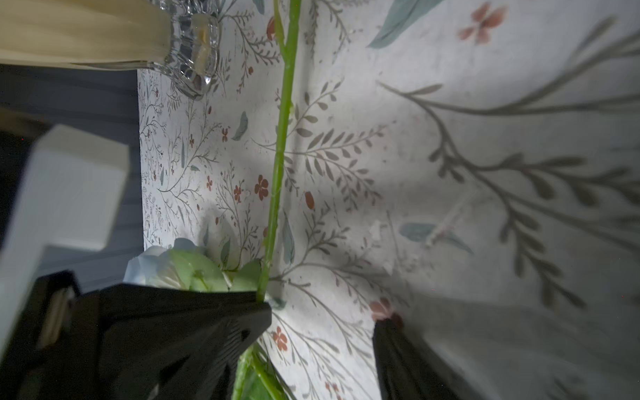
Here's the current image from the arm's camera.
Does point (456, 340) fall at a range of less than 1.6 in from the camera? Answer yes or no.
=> no
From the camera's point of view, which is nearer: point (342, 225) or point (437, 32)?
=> point (437, 32)
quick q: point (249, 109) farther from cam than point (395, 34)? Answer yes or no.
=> yes
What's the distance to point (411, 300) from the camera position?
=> 3.9 in
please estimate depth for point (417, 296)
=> 3.8 in
